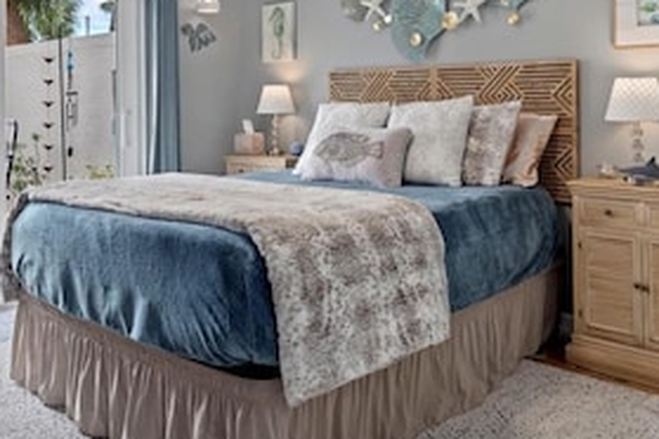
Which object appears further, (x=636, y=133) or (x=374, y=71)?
(x=374, y=71)

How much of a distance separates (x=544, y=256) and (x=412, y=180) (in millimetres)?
746

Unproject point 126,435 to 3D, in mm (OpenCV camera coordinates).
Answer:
(-720, 748, 2548)

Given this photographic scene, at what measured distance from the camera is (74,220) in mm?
2671

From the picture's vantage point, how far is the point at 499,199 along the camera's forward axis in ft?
10.5

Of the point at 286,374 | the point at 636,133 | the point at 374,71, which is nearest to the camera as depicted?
the point at 286,374

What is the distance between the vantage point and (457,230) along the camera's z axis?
286 centimetres

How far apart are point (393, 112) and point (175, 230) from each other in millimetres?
1903

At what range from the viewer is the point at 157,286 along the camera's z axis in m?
2.29

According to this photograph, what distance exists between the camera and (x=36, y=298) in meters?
2.99

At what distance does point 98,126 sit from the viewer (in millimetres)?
4734

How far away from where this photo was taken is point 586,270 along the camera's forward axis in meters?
3.39

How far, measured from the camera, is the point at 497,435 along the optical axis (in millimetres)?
2784

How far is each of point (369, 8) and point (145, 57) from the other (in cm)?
160

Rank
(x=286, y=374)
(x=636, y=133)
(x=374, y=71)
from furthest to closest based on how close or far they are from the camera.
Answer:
1. (x=374, y=71)
2. (x=636, y=133)
3. (x=286, y=374)

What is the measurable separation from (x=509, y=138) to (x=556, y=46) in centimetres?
63

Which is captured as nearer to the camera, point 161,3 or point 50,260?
point 50,260

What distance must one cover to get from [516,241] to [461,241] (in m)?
0.49

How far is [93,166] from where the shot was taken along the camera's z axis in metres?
4.76

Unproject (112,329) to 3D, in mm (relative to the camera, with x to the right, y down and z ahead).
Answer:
(-779, 380, 2526)

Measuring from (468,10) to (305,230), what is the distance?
235 cm

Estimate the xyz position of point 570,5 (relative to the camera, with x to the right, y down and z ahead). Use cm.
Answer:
(130, -116, 364)
